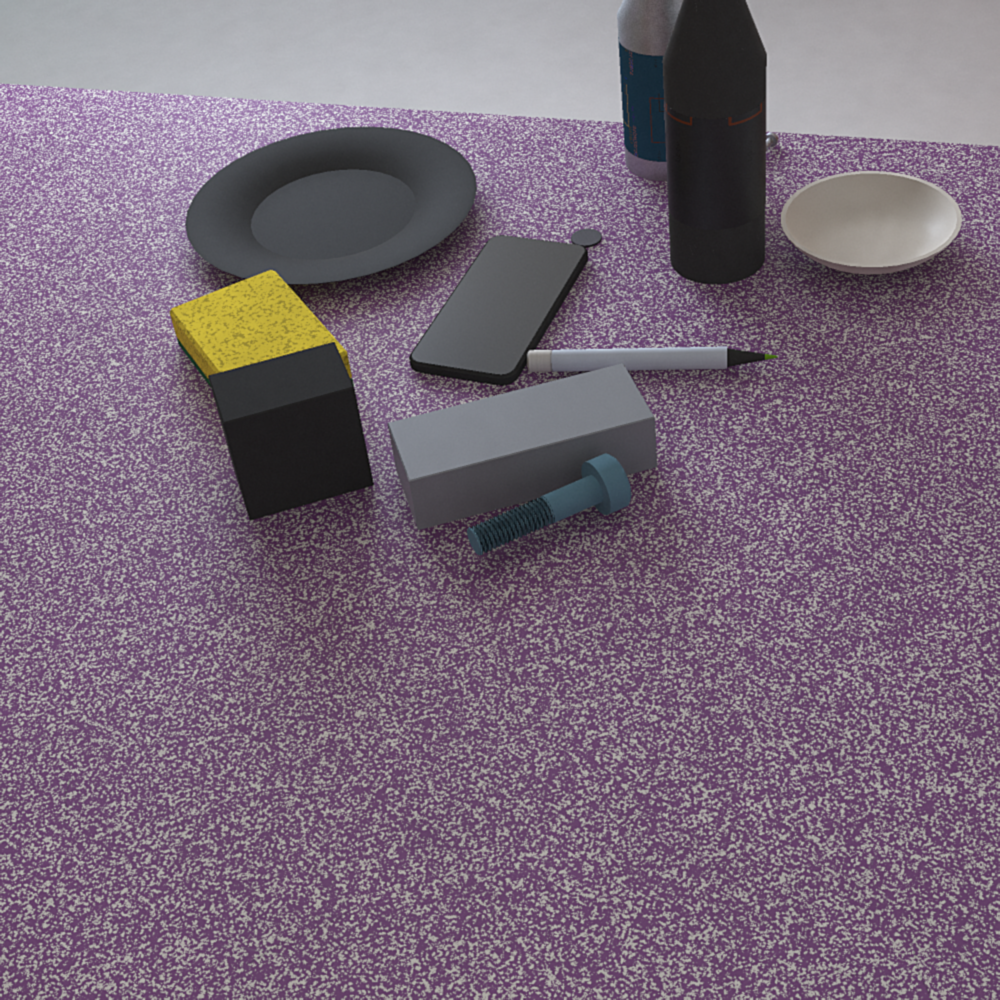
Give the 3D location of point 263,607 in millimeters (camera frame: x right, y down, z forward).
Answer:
(-122, 56, 843)

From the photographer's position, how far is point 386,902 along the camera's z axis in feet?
2.297

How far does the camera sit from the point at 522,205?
110.9 centimetres

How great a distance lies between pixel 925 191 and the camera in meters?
1.038

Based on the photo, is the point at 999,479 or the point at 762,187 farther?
the point at 762,187

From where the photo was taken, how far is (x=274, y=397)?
0.860 metres

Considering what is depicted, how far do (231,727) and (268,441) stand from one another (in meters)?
0.162

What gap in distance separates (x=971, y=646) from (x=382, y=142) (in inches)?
23.51

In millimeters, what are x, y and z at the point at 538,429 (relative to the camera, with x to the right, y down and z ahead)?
(21, -38, 872)

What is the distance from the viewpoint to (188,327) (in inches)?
39.05

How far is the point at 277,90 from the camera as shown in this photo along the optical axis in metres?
3.257

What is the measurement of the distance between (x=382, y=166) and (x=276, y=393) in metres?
0.346

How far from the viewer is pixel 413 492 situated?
33.73 inches

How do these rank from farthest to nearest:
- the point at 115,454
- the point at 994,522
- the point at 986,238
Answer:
the point at 986,238
the point at 115,454
the point at 994,522

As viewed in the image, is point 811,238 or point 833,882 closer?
point 833,882

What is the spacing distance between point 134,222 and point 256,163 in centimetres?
9.6

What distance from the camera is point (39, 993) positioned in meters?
0.684
